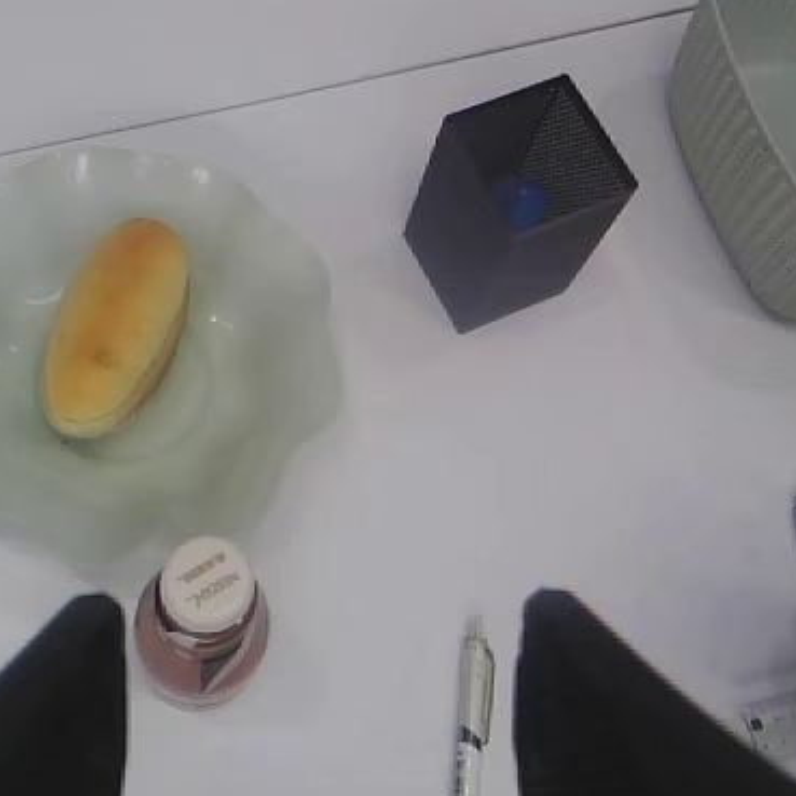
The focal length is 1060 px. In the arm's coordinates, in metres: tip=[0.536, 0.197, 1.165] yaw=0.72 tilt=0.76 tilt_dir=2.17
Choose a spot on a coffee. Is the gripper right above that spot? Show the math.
Coffee: at (199, 622)
Going straight down, the gripper lands at: (208, 783)
Error right in the image ~ -0.011 m
Error up in the image ~ 0.045 m
Image right, in the arm's axes = (cos(yaw), sin(yaw)) = (cos(0.72), sin(0.72)) = (0.752, 0.659)
Image up, in the arm's axes = (-sin(yaw), cos(yaw)) = (-0.659, 0.752)
Move = error right * image right + error up * image up = -0.011 * (0.752, 0.659) + 0.045 * (-0.659, 0.752) = (-0.038, 0.027) m
Target = tip + move = (0.536, 0.197) + (-0.038, 0.027) = (0.498, 0.224) m
Distance to move = sqrt((-0.038)**2 + 0.027**2) = 0.047 m
Lined up (within 0.02 m)? 0.047 >= 0.02, so no
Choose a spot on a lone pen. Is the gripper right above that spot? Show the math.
Lone pen: at (473, 773)
Going straight down, the gripper lands at: (208, 783)
Error right in the image ~ 0.122 m
Error up in the image ~ 0.006 m
Image right, in the arm's axes = (cos(yaw), sin(yaw)) = (cos(0.72), sin(0.72)) = (0.752, 0.659)
Image up, in the arm's axes = (-sin(yaw), cos(yaw)) = (-0.659, 0.752)
Move = error right * image right + error up * image up = 0.122 * (0.752, 0.659) + 0.006 * (-0.659, 0.752) = (0.088, 0.085) m
Target = tip + move = (0.536, 0.197) + (0.088, 0.085) = (0.624, 0.282) m
Distance to move = sqrt(0.088**2 + 0.085**2) = 0.122 m
Lined up (within 0.02 m)? 0.122 >= 0.02, so no
